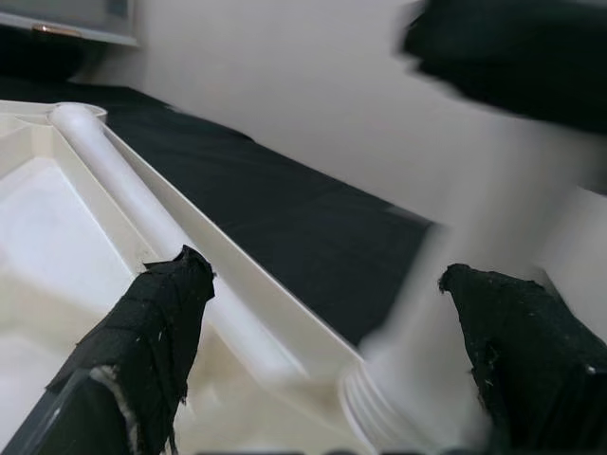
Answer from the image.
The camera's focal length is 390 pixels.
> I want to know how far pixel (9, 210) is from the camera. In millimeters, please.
From the lens, pixel (9, 210) is about 260 mm away.
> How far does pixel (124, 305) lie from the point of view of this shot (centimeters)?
Relative to the camera, pixel (124, 305) sits at a depth of 7.1 cm.
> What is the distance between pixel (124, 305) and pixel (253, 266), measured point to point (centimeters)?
Measured in 3D, the distance from pixel (124, 305) to pixel (253, 266) is 16.1 cm.
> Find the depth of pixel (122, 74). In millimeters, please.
Along the camera's viewing axis, pixel (122, 74) is 807 mm out.
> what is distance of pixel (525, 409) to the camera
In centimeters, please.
Pixel (525, 409) is at a depth of 7.0 cm.
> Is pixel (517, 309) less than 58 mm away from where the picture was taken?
no
